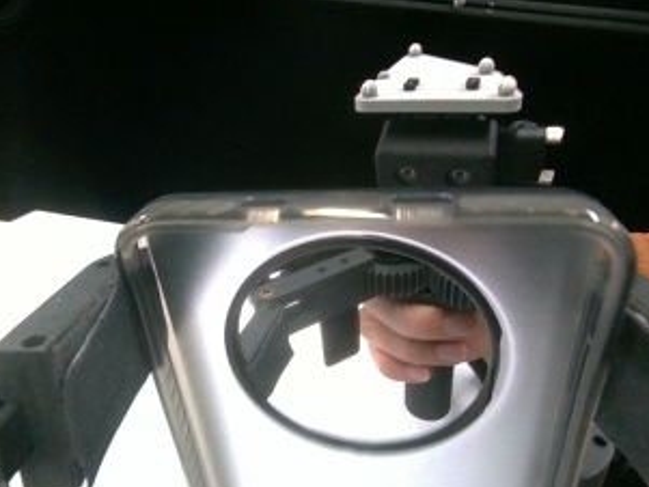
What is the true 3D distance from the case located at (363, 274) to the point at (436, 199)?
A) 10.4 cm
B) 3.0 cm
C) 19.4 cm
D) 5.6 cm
A
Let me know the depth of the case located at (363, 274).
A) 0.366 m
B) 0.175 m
B
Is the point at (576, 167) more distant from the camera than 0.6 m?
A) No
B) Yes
B
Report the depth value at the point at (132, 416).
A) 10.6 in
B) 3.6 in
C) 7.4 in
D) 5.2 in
A
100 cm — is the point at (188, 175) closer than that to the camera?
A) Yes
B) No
B
